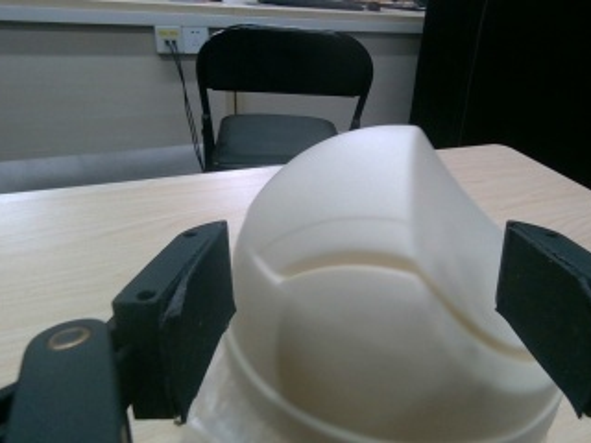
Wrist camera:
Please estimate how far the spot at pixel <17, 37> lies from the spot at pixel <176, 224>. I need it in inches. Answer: 46 in
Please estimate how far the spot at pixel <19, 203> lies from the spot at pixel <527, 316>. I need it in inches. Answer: 20 in
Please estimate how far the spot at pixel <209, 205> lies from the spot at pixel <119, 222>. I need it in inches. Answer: 4 in
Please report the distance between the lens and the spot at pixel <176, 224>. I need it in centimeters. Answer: 44 cm
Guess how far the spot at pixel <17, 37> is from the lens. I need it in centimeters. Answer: 122 cm
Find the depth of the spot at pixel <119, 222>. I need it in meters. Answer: 0.43 m
